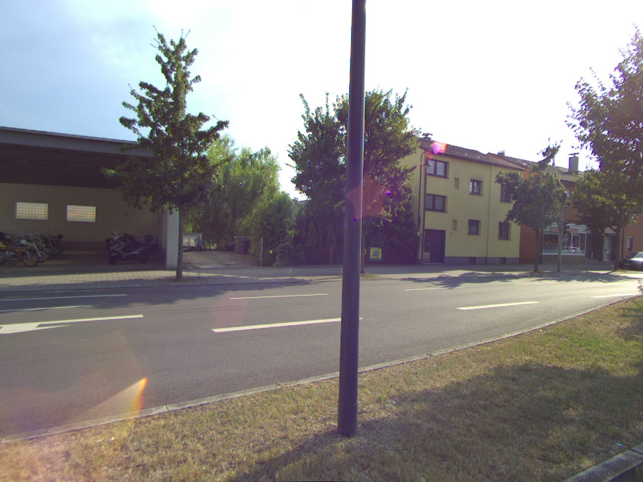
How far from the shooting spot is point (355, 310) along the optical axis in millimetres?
8486

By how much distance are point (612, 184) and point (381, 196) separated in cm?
1192

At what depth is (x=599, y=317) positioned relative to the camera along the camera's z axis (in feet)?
25.1

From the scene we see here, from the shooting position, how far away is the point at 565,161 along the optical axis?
131 ft

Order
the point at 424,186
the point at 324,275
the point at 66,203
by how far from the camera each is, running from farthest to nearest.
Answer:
the point at 66,203 > the point at 424,186 > the point at 324,275

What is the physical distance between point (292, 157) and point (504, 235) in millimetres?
20028

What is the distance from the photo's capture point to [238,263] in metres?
19.4

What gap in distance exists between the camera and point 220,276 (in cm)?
1475

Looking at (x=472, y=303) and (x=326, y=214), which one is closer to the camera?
(x=472, y=303)

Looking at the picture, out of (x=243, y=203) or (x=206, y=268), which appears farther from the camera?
(x=243, y=203)

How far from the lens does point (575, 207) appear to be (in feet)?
97.9

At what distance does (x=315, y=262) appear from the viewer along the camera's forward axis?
70.1 feet

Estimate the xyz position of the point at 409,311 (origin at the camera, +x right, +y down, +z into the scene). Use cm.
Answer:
(187, 144, 843)

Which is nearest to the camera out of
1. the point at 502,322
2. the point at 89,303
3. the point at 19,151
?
the point at 502,322

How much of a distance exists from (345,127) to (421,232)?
23.7 meters

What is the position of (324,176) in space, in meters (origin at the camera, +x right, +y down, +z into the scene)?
(0.13, -2.58, 16.59)

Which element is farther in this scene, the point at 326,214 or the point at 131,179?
the point at 326,214

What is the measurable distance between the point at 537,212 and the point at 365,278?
14423mm

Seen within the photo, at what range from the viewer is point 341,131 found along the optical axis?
8.82ft

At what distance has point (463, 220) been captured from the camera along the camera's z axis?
27.7 m

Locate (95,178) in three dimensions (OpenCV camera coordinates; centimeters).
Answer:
(-1497, -396, 2613)

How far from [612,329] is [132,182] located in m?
13.7

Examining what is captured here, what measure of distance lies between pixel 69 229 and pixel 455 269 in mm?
29507
